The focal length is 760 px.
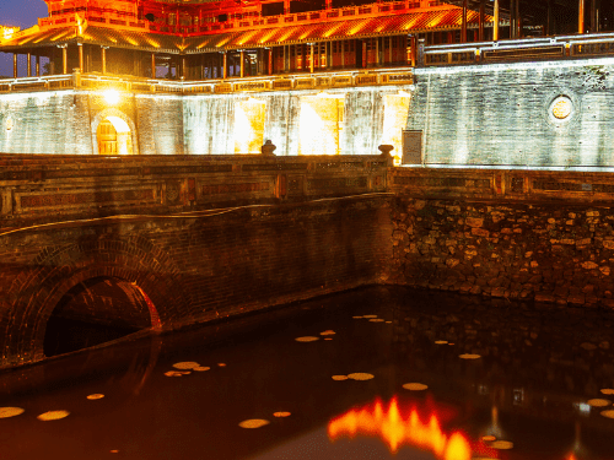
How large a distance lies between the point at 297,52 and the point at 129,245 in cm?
2224

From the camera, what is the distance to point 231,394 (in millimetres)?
9867

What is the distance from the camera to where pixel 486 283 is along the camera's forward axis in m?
15.8

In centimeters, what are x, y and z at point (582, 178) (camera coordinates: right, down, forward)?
(538, -101, 1455)

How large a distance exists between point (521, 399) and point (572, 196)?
20.3ft

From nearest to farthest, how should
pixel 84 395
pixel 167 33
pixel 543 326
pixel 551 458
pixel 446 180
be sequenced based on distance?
1. pixel 551 458
2. pixel 84 395
3. pixel 543 326
4. pixel 446 180
5. pixel 167 33

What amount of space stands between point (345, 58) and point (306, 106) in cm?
480

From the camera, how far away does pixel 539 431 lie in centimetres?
874

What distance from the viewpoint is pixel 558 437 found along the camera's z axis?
854cm

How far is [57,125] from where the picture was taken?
28.8 m

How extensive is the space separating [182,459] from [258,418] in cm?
131

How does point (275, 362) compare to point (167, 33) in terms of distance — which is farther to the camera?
point (167, 33)

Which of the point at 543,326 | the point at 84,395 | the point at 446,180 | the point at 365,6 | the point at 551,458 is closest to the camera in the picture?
the point at 551,458

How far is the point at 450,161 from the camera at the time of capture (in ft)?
70.7

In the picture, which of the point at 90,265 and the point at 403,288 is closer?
the point at 90,265

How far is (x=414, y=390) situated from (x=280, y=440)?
2429mm

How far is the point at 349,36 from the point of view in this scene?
29.1m

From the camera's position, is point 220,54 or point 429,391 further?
point 220,54

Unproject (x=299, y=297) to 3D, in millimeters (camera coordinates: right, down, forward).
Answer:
(-146, 1309, 14944)

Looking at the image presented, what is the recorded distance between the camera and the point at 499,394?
10.0 metres

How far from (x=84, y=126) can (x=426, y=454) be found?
75.3 feet

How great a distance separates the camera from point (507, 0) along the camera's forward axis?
2407cm

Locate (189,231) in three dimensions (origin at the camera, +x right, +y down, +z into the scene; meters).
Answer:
(-1.92, 0.01, 12.59)
